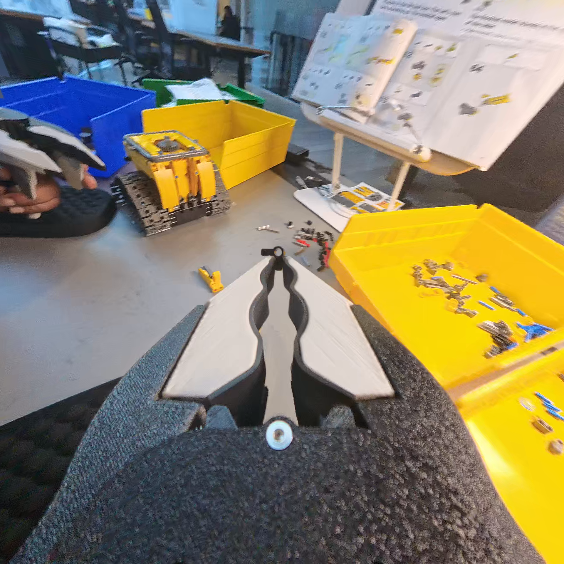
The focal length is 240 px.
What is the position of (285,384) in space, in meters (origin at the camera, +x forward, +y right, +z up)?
(0.247, 0.004, -0.107)

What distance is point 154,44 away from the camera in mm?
3318

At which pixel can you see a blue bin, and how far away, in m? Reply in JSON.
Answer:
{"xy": [76, 104], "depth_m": 0.601}

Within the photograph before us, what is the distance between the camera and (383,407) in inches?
2.40

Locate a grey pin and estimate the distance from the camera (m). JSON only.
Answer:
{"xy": [205, 270], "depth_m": 0.337}

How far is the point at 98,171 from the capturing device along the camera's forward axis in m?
0.46

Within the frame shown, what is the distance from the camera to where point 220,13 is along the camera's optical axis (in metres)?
4.55

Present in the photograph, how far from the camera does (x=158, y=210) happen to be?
1.169 feet

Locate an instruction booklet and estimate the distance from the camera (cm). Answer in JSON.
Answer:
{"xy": [397, 76], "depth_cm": 35.2}

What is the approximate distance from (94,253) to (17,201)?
0.308ft

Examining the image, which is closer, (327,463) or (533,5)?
(327,463)

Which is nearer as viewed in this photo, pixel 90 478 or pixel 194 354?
pixel 90 478

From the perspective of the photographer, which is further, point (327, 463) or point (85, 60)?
point (85, 60)

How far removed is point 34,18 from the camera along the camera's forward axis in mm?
1705

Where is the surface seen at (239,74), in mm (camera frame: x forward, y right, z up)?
(2882, -521, 2531)

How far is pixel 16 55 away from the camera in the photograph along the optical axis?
1.96 metres

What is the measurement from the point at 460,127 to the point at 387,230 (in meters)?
0.16

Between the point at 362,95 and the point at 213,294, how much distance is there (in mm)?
383

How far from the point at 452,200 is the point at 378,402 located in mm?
2999

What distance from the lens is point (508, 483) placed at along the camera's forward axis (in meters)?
0.21

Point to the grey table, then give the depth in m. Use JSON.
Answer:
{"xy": [91, 305], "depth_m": 0.278}
